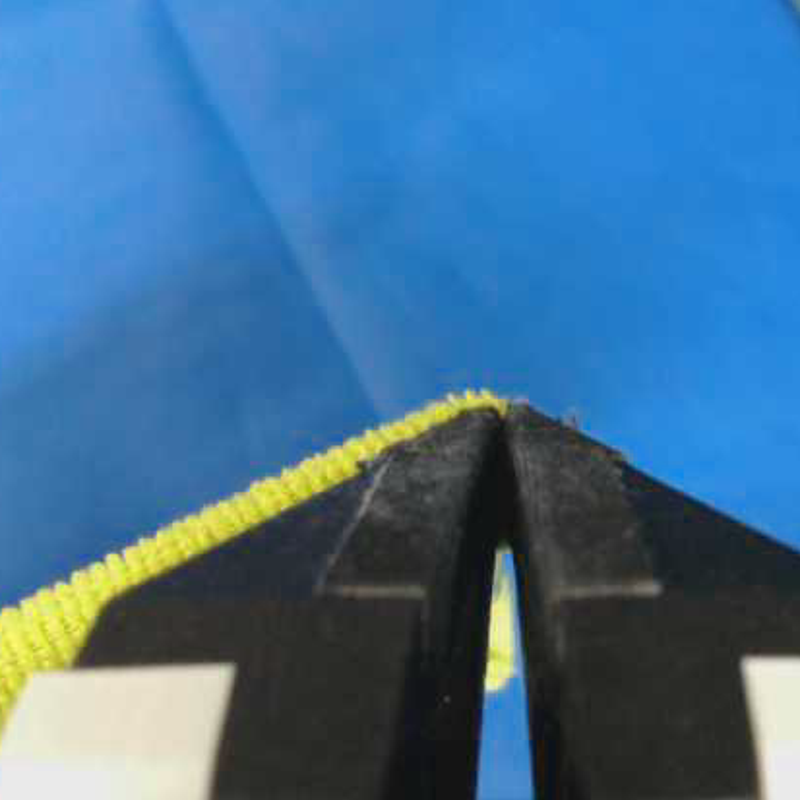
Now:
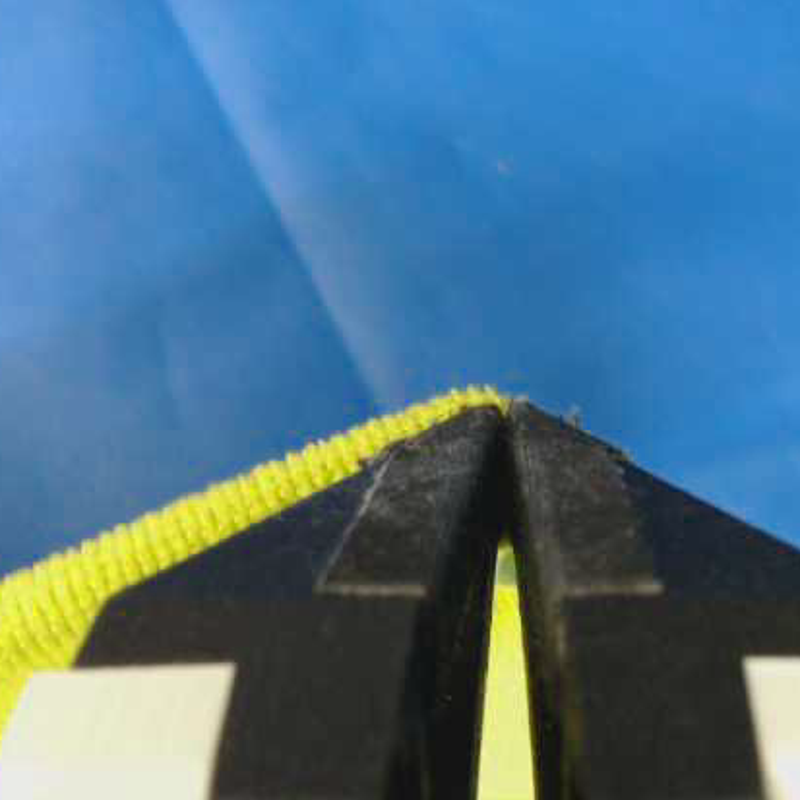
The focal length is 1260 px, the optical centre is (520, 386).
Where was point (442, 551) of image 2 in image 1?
on the gripper
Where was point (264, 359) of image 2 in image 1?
[266, 404]
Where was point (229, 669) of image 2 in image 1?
on the gripper
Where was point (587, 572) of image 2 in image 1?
on the gripper
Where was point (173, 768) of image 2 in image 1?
on the gripper
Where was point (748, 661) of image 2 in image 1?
on the gripper
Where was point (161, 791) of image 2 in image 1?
on the gripper
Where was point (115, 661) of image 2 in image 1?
on the gripper
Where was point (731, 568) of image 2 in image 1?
on the gripper
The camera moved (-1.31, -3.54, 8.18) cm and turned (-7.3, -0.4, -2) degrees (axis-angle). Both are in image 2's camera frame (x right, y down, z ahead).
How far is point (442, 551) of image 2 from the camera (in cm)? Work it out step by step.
Match in image 1: it moves with the camera, so can't triangulate
Depth by eye ≈ 9.7 cm
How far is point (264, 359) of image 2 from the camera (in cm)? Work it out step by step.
Match in image 1: (266, 404)
Lens distortion: small
Without the rotation = (266, 404) rotated by (7.3, 0.4, 2) degrees = (276, 234)
Parallax in y = 234 - 359 = -125 px
Pixels from centre = 234 - 386 = -152 px
Depth = (focal length × move down - pixels from centre × move ahead) / parallax = (1260 × (-3.54) - (-152) × 8.18) / (-125) = (-4460.4 - (-1243.36)) / (-125) = -3217.04 / (-125) = 25.7 cm
